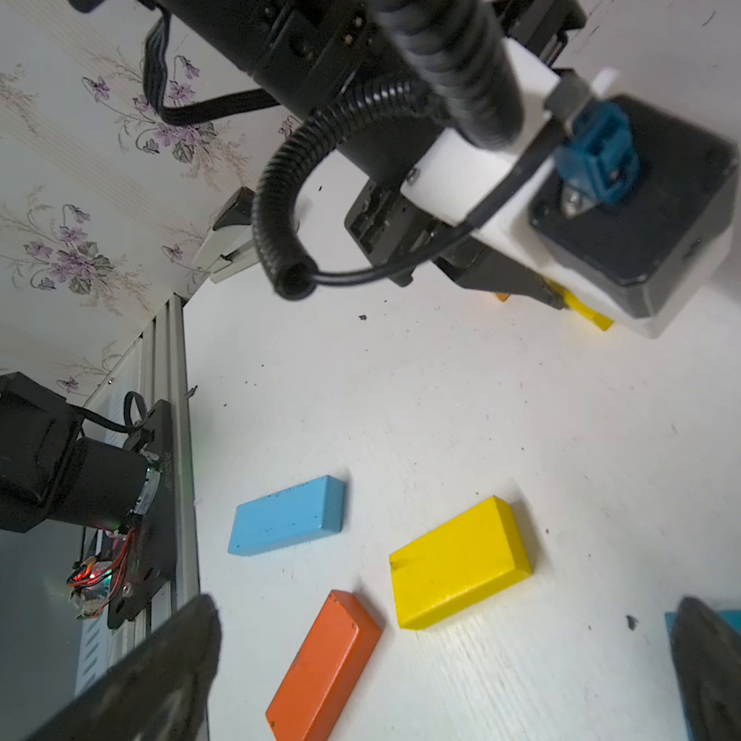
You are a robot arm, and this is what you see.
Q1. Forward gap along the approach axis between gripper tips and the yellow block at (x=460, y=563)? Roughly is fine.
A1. 7 cm

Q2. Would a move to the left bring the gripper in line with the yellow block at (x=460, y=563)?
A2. no

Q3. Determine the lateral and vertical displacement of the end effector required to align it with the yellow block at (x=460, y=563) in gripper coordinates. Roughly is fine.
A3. right by 1 cm; down by 7 cm

